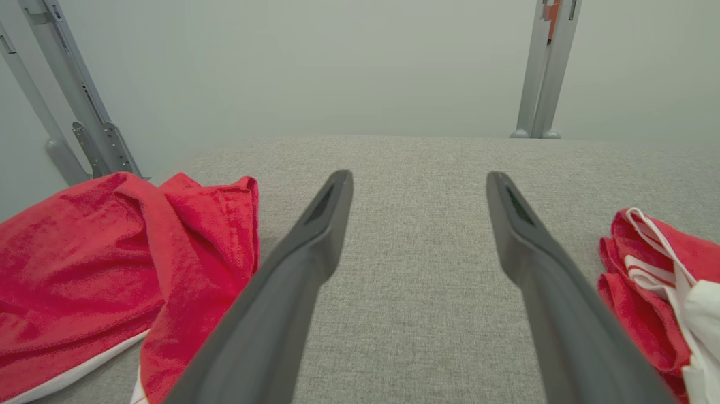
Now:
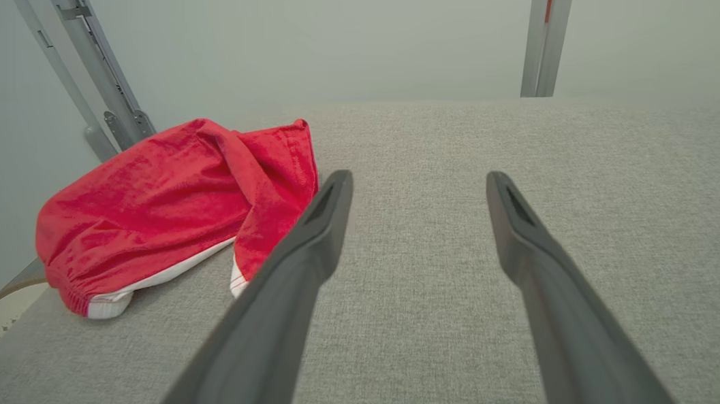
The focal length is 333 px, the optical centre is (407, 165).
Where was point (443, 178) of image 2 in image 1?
[420, 253]
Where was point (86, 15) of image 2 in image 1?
[57, 21]
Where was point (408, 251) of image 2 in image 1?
[366, 367]
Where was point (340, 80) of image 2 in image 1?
[326, 102]
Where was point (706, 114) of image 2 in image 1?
out of view
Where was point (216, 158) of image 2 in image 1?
[137, 224]
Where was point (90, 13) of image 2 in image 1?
[61, 18]
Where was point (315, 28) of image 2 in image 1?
[300, 46]
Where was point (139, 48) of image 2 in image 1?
[112, 57]
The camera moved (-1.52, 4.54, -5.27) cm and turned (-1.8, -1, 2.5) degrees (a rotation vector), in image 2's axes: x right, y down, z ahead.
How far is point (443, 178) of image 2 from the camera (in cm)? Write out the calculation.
In image 1: (420, 253)
Lens distortion: small
With the camera's turn undone = (420, 253) rotated by (1.8, 1, -2.5) degrees = (429, 241)
Disparity in y = 241 - 178 = 63 px
Pixels from centre = 241 - 165 = 76 px
Depth = (focal length * move down - pixels from centre * move ahead) / disparity = (333 * 4.54 - 76 * (-5.27)) / 63 = (1511.82 - (-400.52)) / 63 = 1912.34 / 63 = 30.4 cm
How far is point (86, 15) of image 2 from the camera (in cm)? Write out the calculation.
In image 1: (57, 21)
Lens distortion: too large to triangulate
Depth: about 71.0 cm
